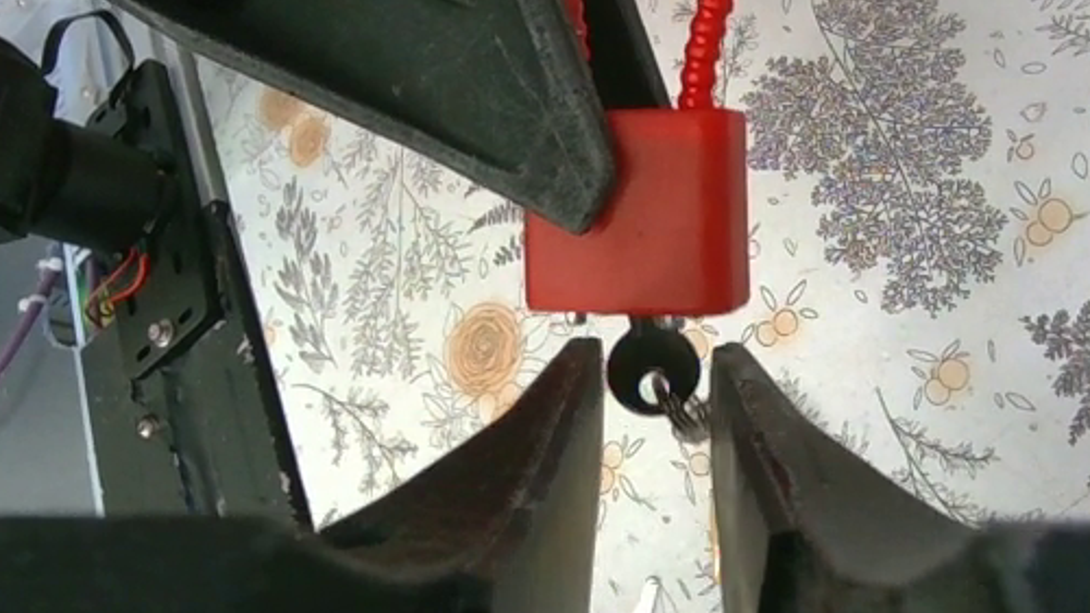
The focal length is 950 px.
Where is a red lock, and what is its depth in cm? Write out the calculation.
Position in the image: (655, 262)
Endpoints: (636, 110), (636, 315)
Size in the image = 315 - 110 = 205 px
Actual size ~ 3.0 cm
Depth = focal length * actual size / size in the image = 950 * 3.0 / 205 = 13.9 cm
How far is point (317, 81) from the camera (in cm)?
14.6
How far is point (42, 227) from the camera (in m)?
0.48
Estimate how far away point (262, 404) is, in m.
0.45
